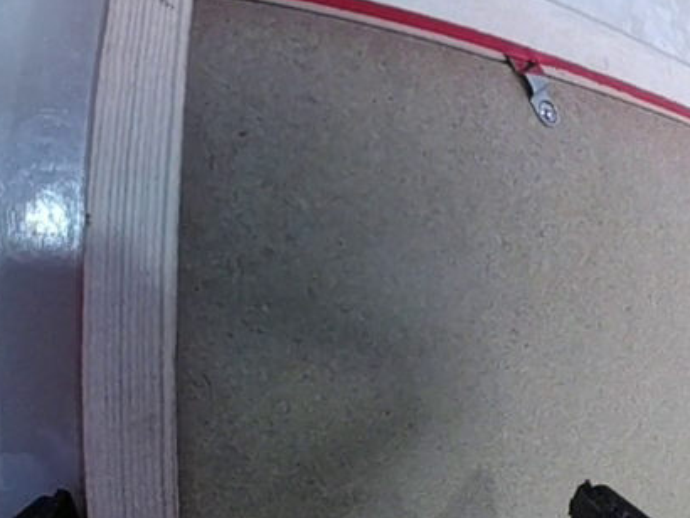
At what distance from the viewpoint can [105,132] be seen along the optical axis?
90mm

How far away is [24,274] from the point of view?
0.311ft

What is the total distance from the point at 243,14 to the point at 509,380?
100mm

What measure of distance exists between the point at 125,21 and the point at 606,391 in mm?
147

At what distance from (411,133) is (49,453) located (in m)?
0.097

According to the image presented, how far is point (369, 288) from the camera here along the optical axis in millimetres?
120

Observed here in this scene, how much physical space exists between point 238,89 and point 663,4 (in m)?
0.185

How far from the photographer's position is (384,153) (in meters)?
0.122

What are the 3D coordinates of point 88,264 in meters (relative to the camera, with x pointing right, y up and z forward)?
(-0.041, -0.001, 0.089)

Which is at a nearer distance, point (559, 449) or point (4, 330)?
point (4, 330)

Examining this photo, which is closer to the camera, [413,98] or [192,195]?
[192,195]

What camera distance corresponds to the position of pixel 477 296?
0.132m

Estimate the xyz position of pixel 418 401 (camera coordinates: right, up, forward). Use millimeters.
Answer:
(16, -30, 123)

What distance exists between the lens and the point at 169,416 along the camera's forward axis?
94 mm

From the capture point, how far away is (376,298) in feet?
0.394

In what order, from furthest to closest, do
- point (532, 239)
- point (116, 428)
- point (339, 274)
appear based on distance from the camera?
point (532, 239) → point (339, 274) → point (116, 428)

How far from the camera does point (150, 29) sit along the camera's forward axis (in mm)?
94
